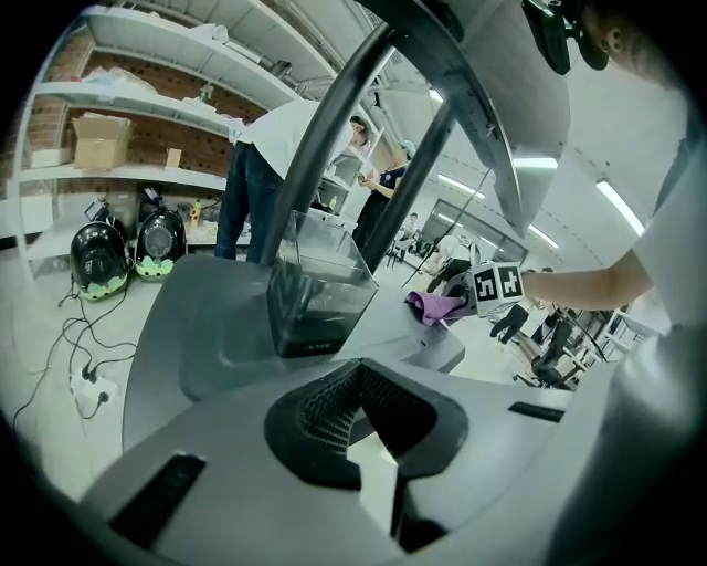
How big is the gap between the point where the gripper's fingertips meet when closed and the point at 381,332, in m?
0.121

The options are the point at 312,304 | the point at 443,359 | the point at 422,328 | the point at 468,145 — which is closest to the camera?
the point at 312,304

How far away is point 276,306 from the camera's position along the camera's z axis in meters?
0.140

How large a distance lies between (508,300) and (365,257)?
0.289 m

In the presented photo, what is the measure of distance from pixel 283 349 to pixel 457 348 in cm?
31.3

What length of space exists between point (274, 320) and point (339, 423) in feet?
0.334

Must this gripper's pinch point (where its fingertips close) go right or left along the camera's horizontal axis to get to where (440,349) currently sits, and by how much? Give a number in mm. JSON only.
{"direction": "right", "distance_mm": 132}

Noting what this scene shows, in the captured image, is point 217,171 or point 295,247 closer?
point 295,247

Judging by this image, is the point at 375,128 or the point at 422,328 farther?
the point at 375,128

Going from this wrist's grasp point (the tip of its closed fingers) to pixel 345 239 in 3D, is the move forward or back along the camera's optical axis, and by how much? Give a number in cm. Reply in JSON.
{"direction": "forward", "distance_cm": 7.4}

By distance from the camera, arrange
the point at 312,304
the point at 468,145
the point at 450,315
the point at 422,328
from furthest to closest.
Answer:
1. the point at 468,145
2. the point at 450,315
3. the point at 422,328
4. the point at 312,304

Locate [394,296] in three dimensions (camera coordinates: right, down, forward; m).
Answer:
(0.086, 0.044, 0.369)

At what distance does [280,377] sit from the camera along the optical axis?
0.360 feet

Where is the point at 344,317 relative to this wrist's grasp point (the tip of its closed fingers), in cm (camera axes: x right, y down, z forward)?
(-1.8, -2.0, 2.4)

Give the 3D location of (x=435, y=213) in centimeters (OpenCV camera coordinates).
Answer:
(248.3, -199.2, 477.4)

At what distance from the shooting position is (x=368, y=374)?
9.4 cm

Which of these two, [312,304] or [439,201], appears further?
[439,201]

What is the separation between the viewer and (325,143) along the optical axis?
192 millimetres

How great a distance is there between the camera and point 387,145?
10.344 ft

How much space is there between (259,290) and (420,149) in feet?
1.276

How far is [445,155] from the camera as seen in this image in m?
2.978

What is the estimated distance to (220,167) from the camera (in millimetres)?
1214

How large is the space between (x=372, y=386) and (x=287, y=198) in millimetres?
245

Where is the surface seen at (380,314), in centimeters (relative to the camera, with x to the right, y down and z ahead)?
(3.9, 6.1, 26.7)

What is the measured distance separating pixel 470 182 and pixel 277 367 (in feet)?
16.389

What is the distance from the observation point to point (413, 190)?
0.314 m

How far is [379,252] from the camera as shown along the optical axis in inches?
14.43
